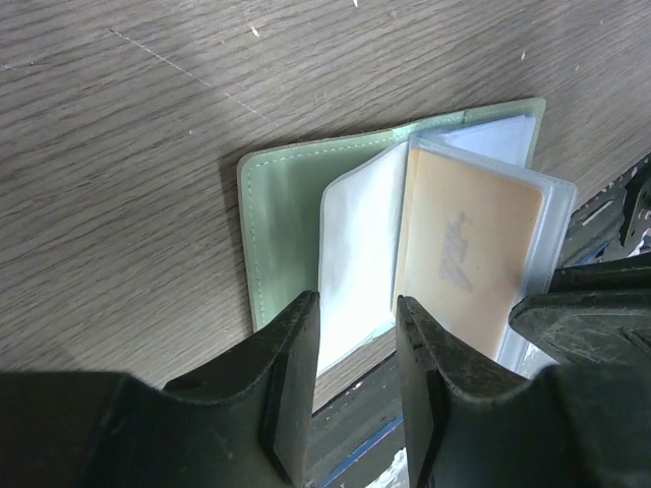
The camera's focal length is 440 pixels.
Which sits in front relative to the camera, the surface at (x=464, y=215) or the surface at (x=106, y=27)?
the surface at (x=106, y=27)
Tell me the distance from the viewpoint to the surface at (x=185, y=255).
6 inches
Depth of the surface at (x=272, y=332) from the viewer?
4 inches
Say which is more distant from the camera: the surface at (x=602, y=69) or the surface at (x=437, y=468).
the surface at (x=602, y=69)
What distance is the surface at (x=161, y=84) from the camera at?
5 inches
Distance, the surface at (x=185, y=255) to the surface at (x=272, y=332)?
2 inches
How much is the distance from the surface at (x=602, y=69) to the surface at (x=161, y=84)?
9 inches
